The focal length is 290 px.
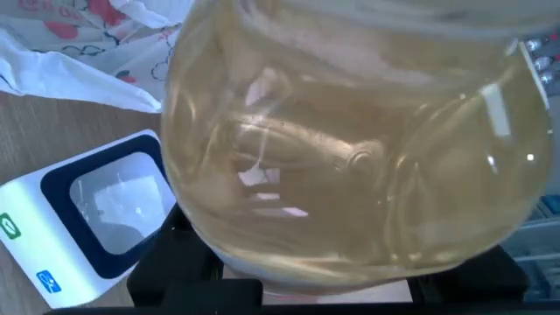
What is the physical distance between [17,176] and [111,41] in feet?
0.54

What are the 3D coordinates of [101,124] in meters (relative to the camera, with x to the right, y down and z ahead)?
(-0.176, -0.030, 0.279)

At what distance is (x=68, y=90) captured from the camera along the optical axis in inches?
7.40

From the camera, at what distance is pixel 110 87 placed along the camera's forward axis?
0.20 meters

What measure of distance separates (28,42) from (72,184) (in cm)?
13.9

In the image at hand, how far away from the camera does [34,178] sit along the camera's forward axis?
182 millimetres

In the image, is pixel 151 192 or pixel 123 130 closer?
pixel 151 192

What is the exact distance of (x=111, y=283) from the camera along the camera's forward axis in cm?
20.1

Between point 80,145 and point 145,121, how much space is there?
77mm

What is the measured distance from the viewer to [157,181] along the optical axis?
0.774 feet

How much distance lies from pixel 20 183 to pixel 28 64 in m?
0.07

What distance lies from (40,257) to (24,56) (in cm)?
13.1

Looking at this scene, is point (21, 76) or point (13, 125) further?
point (13, 125)

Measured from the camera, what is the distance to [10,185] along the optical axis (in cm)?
17.4

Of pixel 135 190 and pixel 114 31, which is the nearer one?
pixel 135 190

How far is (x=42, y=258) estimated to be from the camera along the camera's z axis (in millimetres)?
186

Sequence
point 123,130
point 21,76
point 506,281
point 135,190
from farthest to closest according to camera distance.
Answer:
point 123,130
point 135,190
point 21,76
point 506,281

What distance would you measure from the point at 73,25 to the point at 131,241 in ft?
0.74

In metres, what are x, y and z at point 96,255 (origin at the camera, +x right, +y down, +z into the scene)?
(-0.128, 0.070, 0.196)

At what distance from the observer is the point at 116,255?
0.675 ft

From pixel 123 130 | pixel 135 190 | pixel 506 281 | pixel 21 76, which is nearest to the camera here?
pixel 506 281

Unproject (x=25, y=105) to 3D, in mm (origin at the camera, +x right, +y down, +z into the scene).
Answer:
(-208, -41, 230)

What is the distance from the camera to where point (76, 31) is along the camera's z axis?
0.28m
